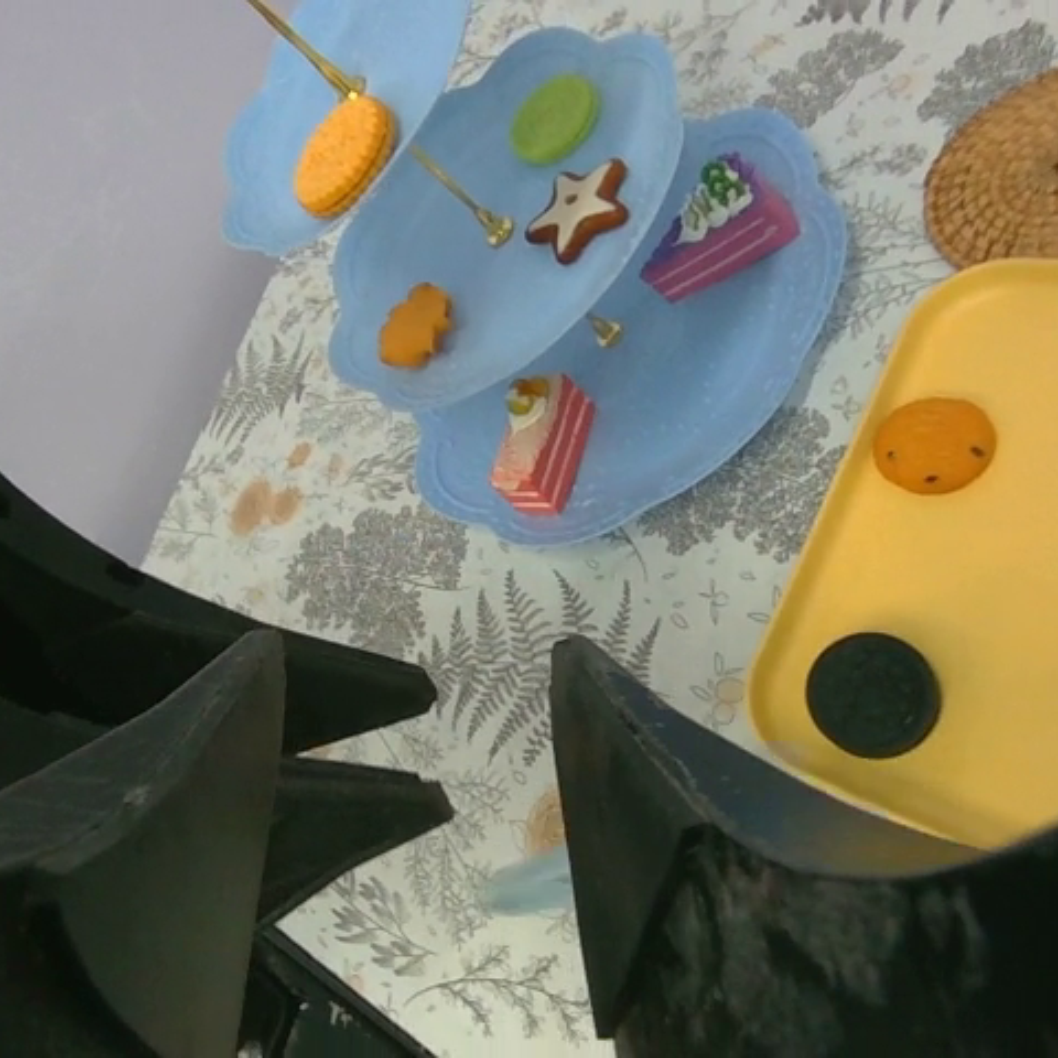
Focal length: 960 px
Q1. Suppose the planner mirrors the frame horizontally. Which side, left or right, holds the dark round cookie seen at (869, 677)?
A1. left

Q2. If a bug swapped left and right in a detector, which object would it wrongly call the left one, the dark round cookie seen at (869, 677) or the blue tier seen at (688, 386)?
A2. the dark round cookie

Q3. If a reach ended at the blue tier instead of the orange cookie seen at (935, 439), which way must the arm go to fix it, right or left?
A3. right

